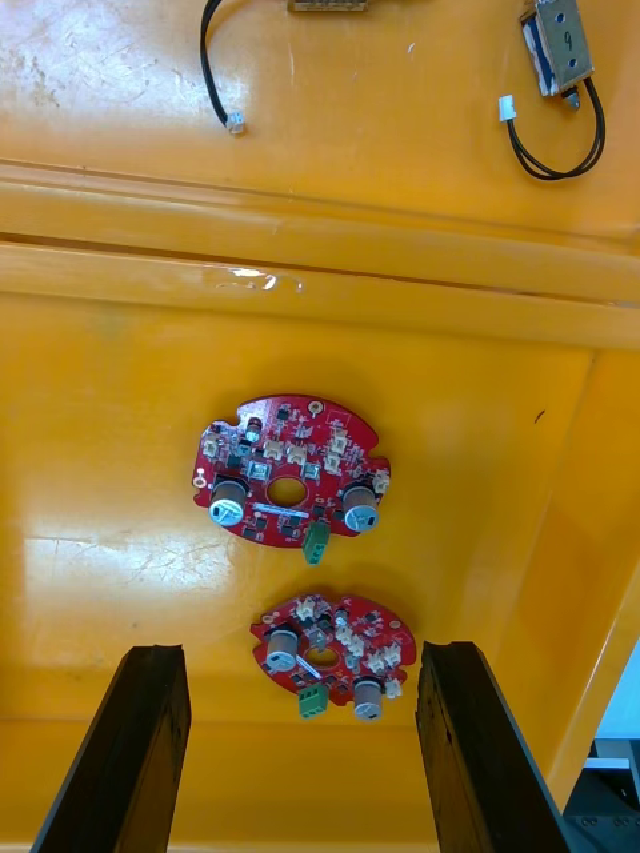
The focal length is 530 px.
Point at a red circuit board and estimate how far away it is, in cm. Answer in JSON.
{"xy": [294, 428], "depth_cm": 23.7}
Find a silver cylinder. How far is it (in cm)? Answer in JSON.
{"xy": [227, 504], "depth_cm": 24.1}
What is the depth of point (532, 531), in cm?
28.2
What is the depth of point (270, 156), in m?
0.208
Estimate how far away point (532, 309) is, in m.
0.171
